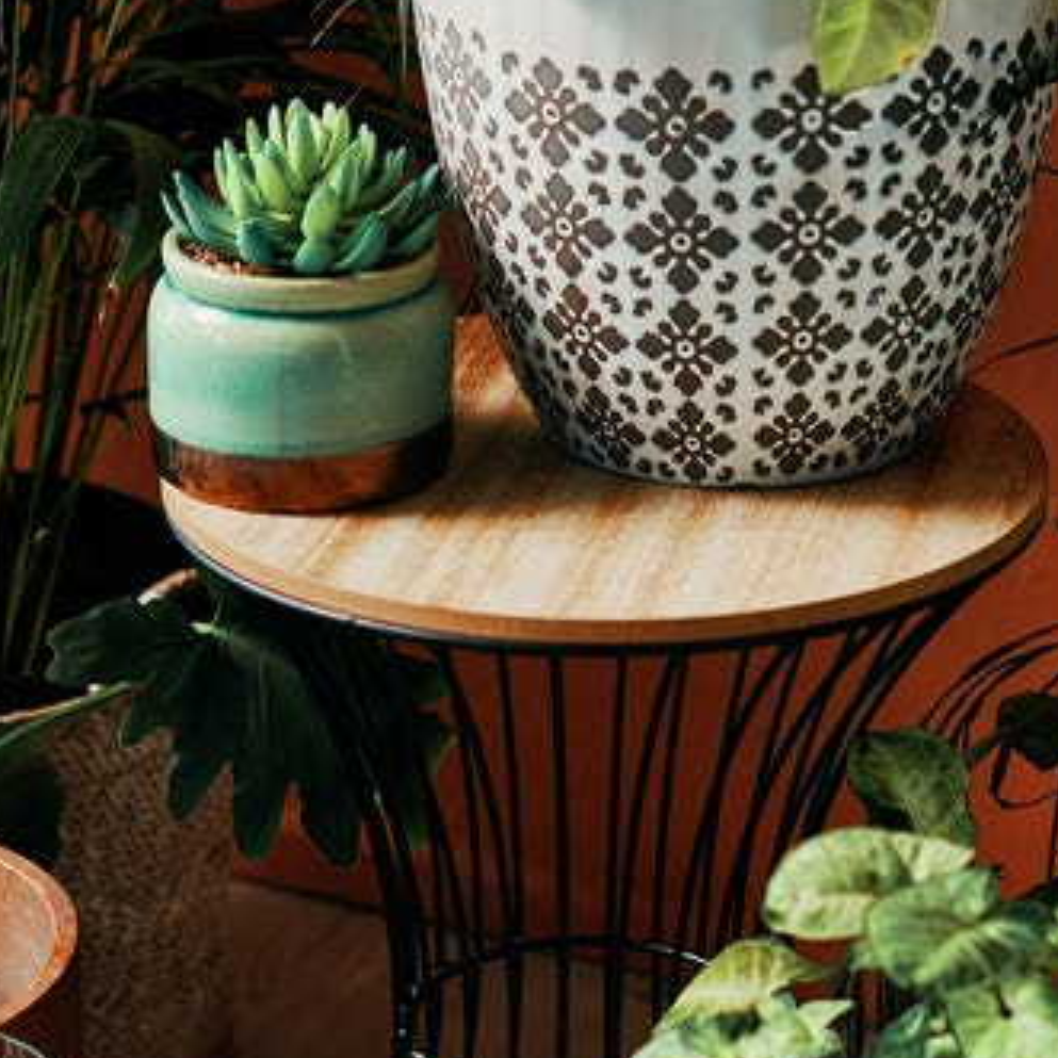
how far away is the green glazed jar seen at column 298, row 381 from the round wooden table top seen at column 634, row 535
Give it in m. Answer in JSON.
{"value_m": 0.14}
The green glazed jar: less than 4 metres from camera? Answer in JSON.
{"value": true}
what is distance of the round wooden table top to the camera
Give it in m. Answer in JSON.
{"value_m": 1.65}
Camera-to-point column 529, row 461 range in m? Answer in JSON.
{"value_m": 1.73}
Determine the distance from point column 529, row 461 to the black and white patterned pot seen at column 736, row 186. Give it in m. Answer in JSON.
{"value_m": 0.18}
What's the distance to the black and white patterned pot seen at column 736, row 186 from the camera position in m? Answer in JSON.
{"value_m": 1.61}
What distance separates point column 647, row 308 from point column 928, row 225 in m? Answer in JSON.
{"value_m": 0.11}
